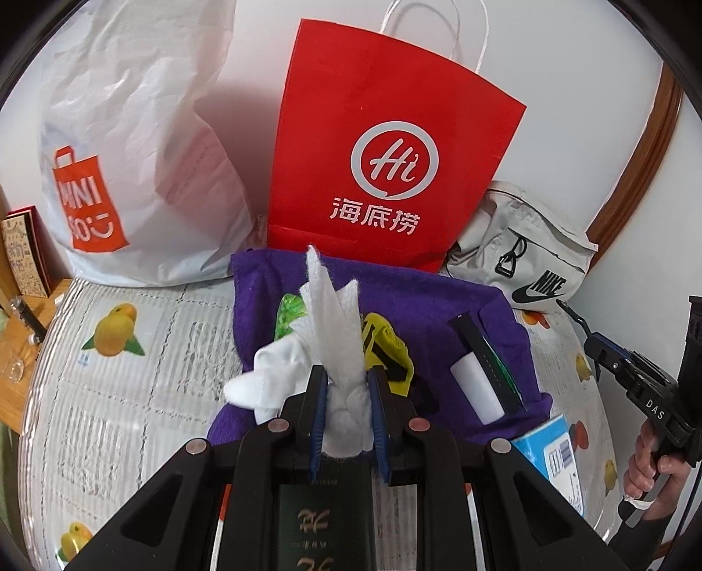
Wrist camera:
(1) Depth reading at the white cloth at [335, 325]?
A: 31 cm
B: 12 cm
C: 19 cm
D: 51 cm
Solution: B
(2) Depth reading at the purple towel at [420, 299]?
A: 62 cm
B: 34 cm
Solution: B
(3) Depth reading at the surface at [538, 319]?
A: 24 cm
B: 14 cm
C: 42 cm
D: 71 cm
Solution: C
(4) Depth reading at the surface at [255, 525]?
A: 4 cm
B: 2 cm
Solution: A
(5) Depth reading at the surface at [517, 392]?
A: 12 cm
B: 3 cm
C: 6 cm
D: 24 cm
Solution: D
